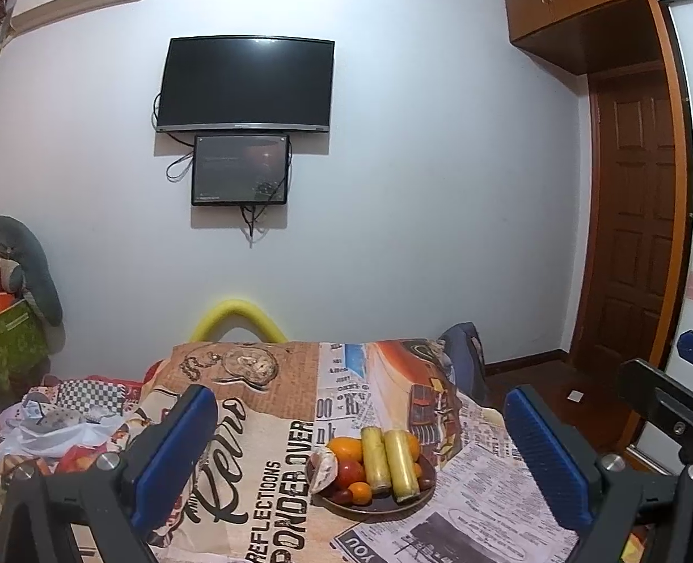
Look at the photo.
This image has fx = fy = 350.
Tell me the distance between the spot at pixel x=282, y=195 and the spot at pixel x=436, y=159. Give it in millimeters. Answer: About 768 mm.
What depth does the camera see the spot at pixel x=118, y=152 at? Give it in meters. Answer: About 1.183 m.
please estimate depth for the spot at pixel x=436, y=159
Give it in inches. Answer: About 62.2 in.
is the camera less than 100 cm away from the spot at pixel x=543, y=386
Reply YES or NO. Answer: NO.
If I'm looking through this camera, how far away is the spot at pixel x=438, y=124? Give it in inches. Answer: About 60.8 in.
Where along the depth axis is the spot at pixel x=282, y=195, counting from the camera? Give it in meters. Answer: About 1.355 m.
